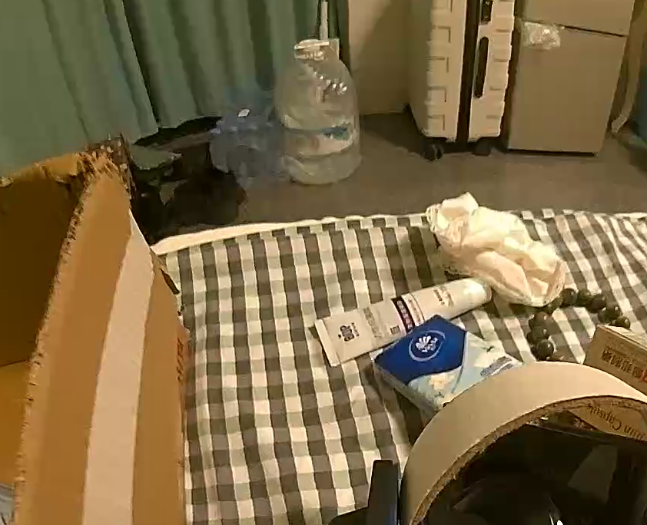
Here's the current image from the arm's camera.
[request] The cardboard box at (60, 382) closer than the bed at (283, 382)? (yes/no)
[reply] Yes
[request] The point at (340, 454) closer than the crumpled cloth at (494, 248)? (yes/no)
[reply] Yes
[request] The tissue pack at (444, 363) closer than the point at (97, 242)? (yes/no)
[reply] No
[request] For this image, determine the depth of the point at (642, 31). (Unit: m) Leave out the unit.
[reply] 1.313
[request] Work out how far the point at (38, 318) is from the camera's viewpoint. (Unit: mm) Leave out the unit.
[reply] 258
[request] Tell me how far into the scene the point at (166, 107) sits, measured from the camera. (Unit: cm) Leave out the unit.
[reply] 175.8
